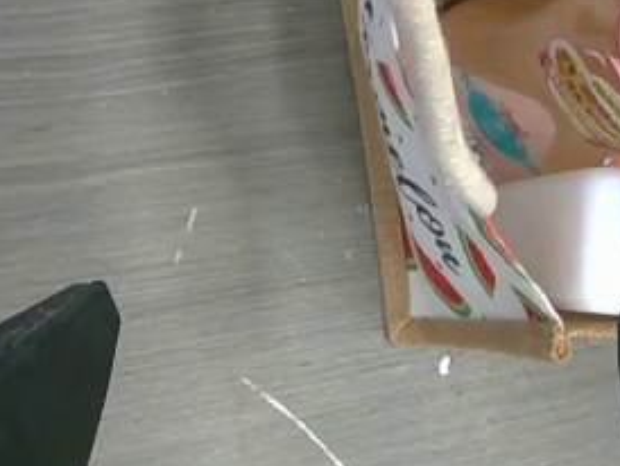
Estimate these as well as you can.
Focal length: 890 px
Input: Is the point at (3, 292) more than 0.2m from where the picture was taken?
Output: yes
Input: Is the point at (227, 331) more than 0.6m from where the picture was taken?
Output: no
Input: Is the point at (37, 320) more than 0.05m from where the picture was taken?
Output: yes
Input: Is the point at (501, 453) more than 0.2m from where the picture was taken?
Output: yes
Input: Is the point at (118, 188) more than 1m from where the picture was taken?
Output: no
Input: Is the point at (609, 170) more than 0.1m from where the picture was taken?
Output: yes
